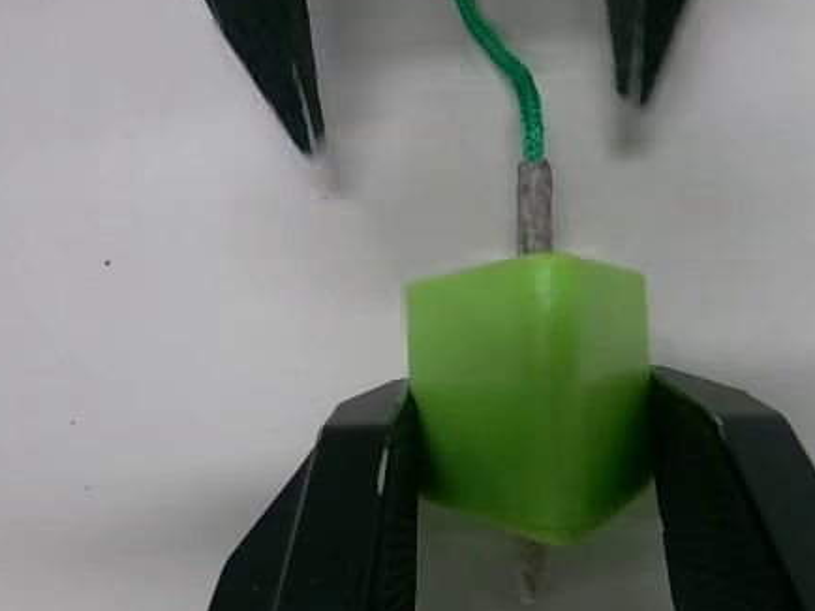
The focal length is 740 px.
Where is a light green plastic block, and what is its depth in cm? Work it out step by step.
Location: (528, 348)
Opposite edges: (524, 259), (537, 540)
Size in the image = sqrt((537 - 524)**2 + (540 - 259)**2) = 281 px
Actual size ~ 3.0 cm
Distance = focal length * actual size / size in the image = 740 * 3.0 / 281 = 7.9 cm
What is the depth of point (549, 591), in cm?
9.4
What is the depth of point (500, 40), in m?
0.12
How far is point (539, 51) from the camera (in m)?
0.11
